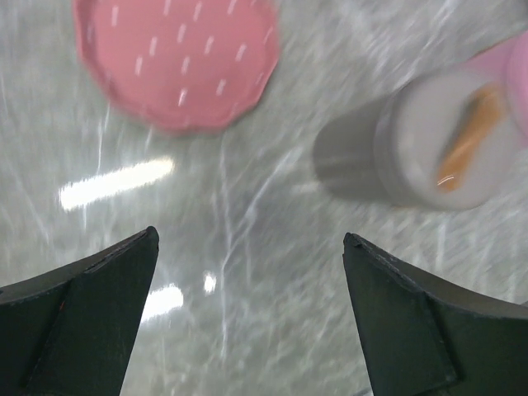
From the wrist camera, does the grey container at column 382, row 152 show up left or right of the gripper? Tell me briefly.
Right, no doubt.
From the wrist camera, does the pink container at column 503, row 62 show up left or right of the gripper? Tell me briefly.
Right, no doubt.
From the wrist camera, does the brown strap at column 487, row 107 show up left or right of the gripper? Tell me briefly.
Right, no doubt.
From the wrist camera, does the pink dotted plate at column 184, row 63 show up left or right of the gripper? Tell me briefly.
Left, no doubt.
distance camera the pink container at column 503, row 62
[m] Tell me briefly.
Approximately 0.277 m.
How far forward is the pink dotted plate, measured from the fingertips along where the gripper points? [m] Tell me briefly.
0.236 m in the pointing direction.
